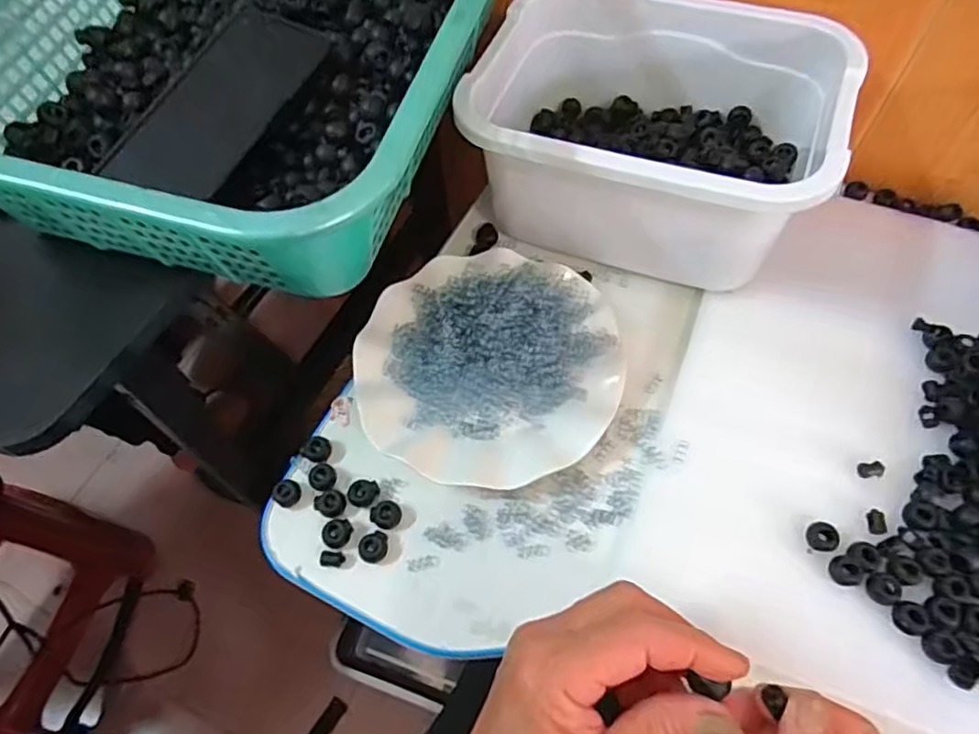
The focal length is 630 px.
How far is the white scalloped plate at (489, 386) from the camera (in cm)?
44.6
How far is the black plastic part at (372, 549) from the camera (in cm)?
39.3
